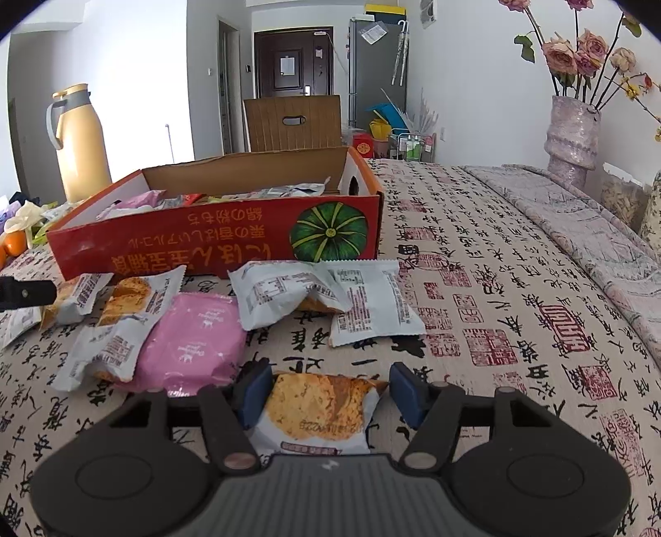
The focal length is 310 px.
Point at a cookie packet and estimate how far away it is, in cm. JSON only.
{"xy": [269, 289], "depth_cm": 17.7}
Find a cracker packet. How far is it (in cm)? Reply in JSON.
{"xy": [379, 312], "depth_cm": 19.2}
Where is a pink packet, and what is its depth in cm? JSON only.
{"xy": [193, 349], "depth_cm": 15.5}
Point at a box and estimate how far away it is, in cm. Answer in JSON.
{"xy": [212, 239], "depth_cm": 21.8}
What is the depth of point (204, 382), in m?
0.143
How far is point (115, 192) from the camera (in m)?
0.311
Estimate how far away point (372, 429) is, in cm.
13.9
